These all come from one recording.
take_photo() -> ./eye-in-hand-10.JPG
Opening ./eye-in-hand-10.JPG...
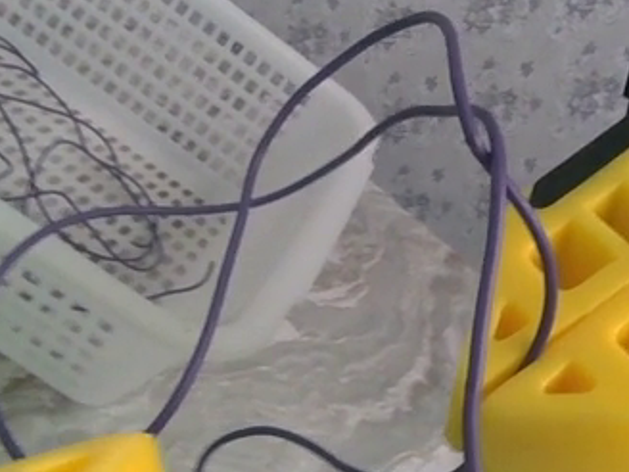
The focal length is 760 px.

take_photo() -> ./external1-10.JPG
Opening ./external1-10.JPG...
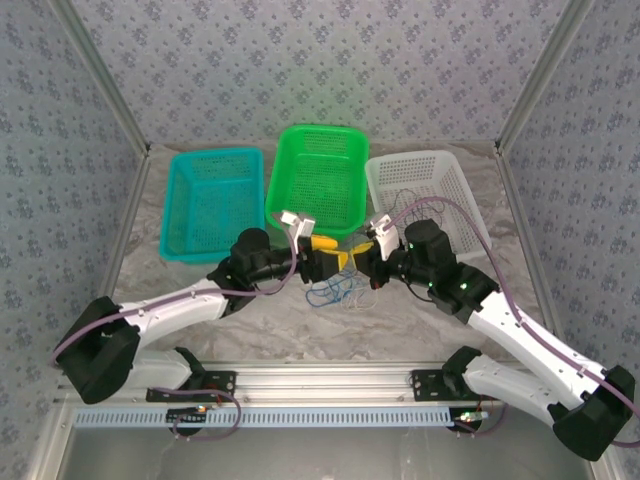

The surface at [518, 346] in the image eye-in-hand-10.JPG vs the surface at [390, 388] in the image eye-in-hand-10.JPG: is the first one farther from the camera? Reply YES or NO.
NO
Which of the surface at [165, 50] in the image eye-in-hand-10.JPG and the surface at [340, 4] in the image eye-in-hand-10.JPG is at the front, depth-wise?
the surface at [165, 50] in the image eye-in-hand-10.JPG
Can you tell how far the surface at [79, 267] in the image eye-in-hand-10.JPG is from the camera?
~26.3cm
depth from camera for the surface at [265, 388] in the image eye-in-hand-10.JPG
~42.0cm
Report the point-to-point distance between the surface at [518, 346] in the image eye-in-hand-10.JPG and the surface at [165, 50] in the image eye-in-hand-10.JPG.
~42.1cm
